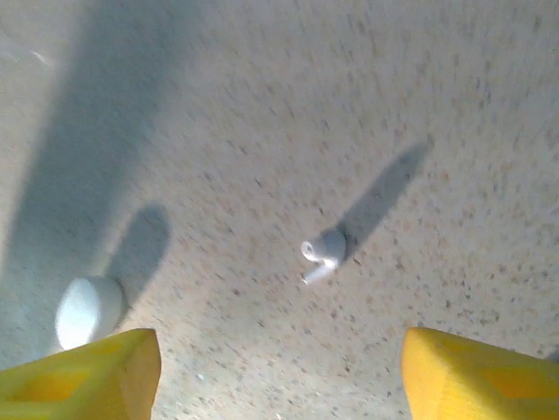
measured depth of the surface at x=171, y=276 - 258 mm
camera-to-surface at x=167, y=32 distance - 268 mm
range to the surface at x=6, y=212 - 380 mm
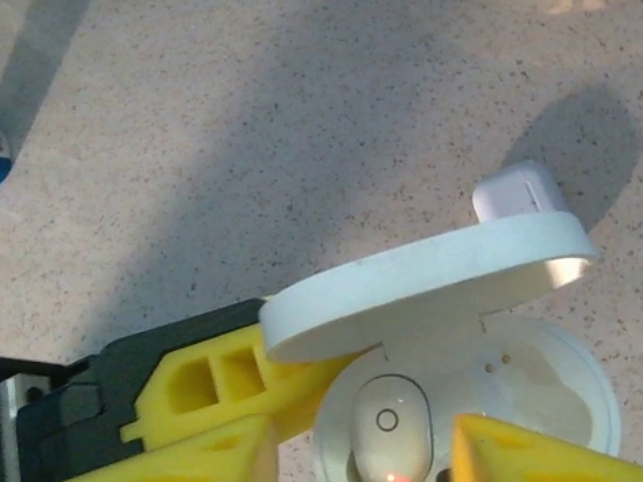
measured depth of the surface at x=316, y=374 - 112 mm
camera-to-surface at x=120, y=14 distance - 509 mm
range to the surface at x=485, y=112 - 321 mm
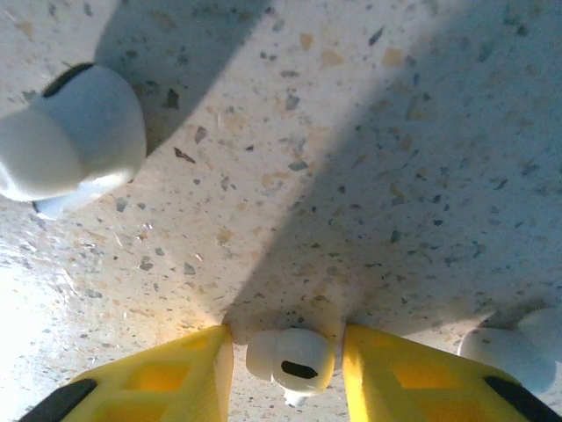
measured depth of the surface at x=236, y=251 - 75 mm
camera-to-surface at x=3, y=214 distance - 71 mm
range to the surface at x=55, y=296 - 85 mm
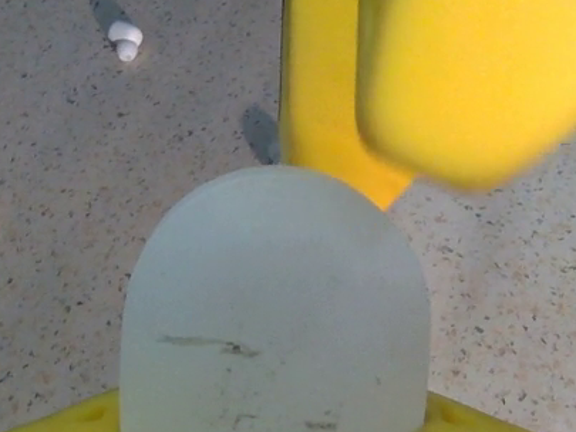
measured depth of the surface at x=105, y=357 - 228 mm
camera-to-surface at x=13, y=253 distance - 252 mm
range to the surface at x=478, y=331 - 245 mm
